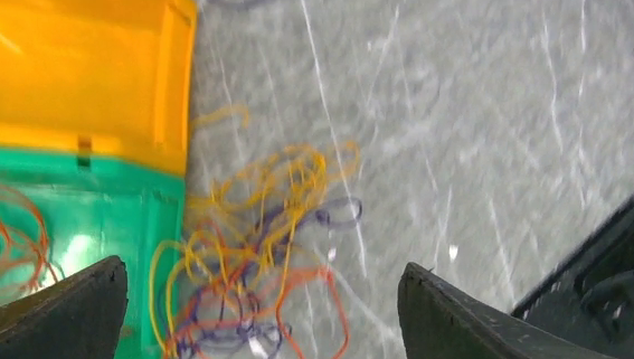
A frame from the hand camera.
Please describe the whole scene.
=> A yellow-orange bin and a green bin sit along the left side of a grey, streaked surface. Next to them is a loose tangle of yellow, red and purple cables, and some red strands are inside the green bin. Dark gripper fingers reach in from the bottom of the view, and another black object is at the right edge.
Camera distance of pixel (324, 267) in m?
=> 0.363
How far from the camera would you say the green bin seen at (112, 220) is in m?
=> 0.313
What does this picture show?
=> It shows a slightly blurry view of tangled, colourful cables on a grey surface beside a yellow-orange bin and a green bin, with dark gripper fingers at the bottom.
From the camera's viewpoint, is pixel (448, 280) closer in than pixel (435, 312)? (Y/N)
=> N
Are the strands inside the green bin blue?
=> No, the strands inside the green bin are red.
